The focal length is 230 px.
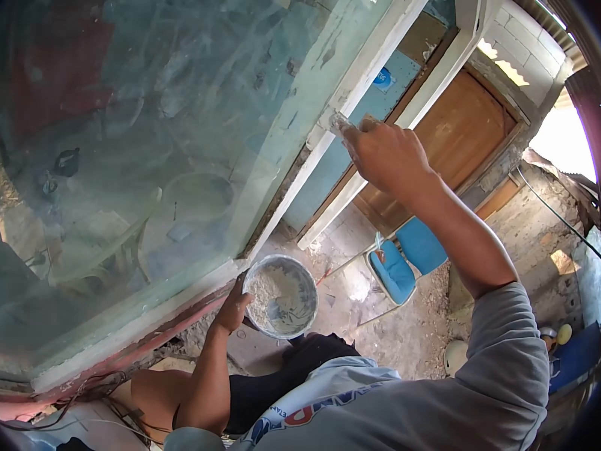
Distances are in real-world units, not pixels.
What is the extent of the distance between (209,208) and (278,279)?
3.906 ft

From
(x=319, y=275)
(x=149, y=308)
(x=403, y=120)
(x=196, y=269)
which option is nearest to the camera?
(x=149, y=308)

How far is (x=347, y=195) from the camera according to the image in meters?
1.298

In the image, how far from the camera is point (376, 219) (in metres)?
2.333

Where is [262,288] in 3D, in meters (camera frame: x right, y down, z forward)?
(-0.091, 0.156, 0.553)

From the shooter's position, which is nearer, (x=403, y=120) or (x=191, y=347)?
(x=191, y=347)

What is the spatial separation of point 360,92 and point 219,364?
0.546 metres

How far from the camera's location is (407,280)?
1.471 meters

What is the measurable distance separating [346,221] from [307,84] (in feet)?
6.128

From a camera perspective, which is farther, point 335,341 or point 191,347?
point 335,341

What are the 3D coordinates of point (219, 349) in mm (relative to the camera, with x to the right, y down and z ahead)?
(-156, 249, 391)

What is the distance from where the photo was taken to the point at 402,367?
4.885 feet

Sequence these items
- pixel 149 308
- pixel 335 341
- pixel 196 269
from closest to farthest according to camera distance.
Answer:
pixel 149 308 < pixel 196 269 < pixel 335 341

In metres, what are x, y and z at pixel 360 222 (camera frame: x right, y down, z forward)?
(0.590, -0.025, 2.207)

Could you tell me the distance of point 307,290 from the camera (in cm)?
58.9

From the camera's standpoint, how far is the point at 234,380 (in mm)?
436

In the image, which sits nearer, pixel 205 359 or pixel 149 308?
pixel 205 359

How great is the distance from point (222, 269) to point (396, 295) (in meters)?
1.134

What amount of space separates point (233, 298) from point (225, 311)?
32mm

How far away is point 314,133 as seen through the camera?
0.363 m

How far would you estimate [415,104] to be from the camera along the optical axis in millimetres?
858

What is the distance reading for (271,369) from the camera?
0.690 meters

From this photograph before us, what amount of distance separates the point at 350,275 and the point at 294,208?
749mm
